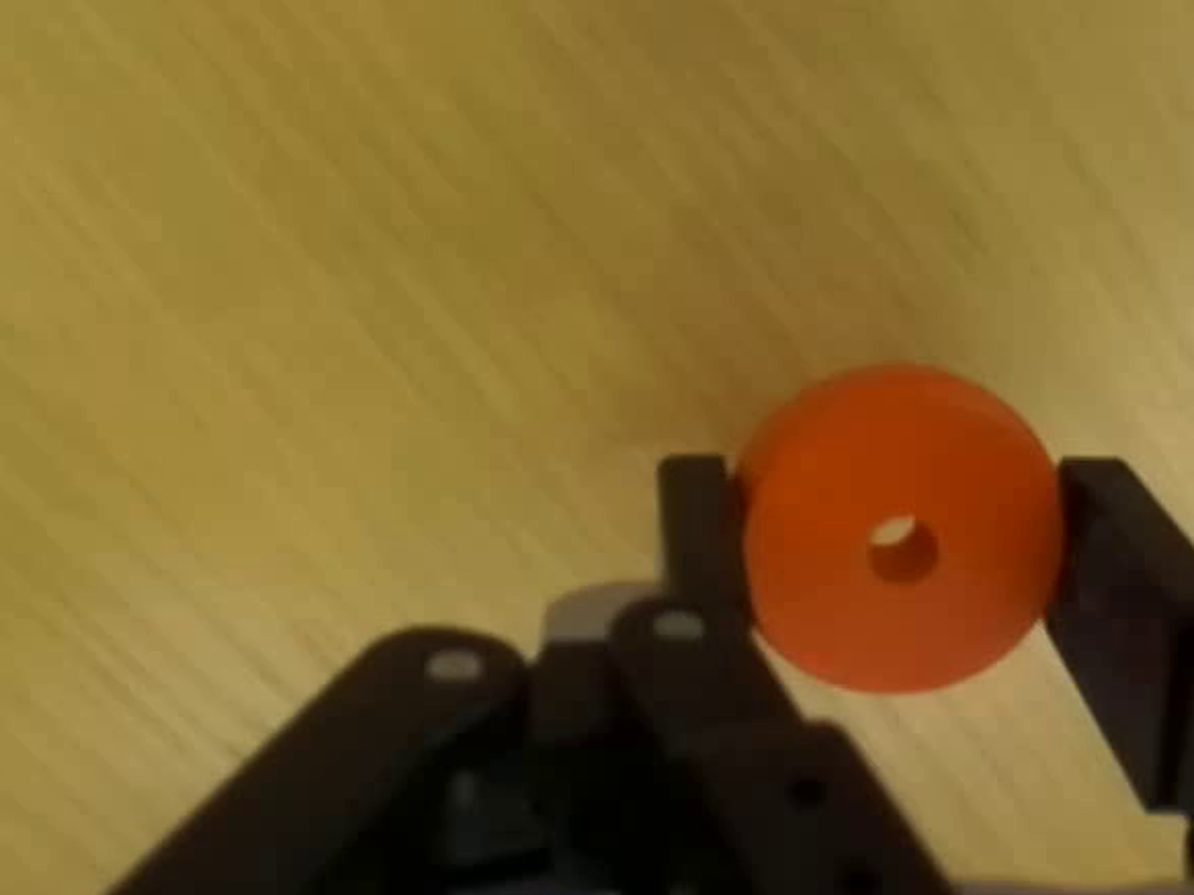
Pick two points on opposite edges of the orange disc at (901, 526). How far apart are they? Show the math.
Real span: about 3.5 cm
Edges: (879, 366), (925, 689)
Span in pixels = sqrt((925 - 879)^2 + (689 - 366)^2) = 326 px
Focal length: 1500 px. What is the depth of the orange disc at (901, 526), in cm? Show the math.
Distance = focal length * real span / span in pixels = 1500 * 3.5 / 326 = 16.1 cm
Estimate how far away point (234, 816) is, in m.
0.101
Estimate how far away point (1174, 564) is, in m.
0.140
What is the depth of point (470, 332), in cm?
18.1
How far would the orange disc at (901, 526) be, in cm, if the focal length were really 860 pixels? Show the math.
Distance = focal length * real span / span in pixels = 860 * 3.5 / 326 = 9.2 cm
